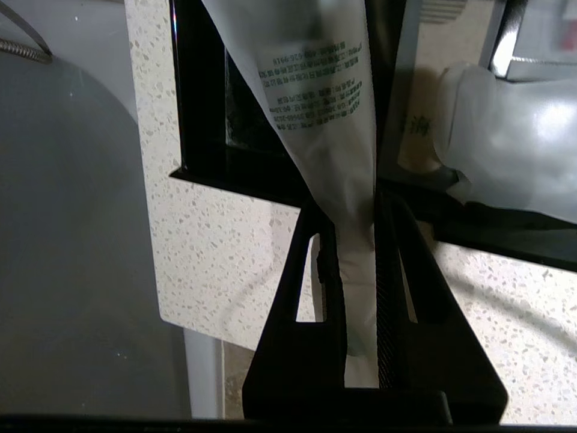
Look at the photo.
checking depth order, point (77, 153) or point (463, 56) nearer the camera? Answer: Point (463, 56)
Tell me how far into the scene point (41, 121) sits, measured from the camera. Answer: 62.6 centimeters
At what distance from the camera does point (569, 56) appear? Answer: 14.3 centimeters
Which of the two, point (451, 177) or point (506, 83), is further from the camera? Answer: Point (451, 177)
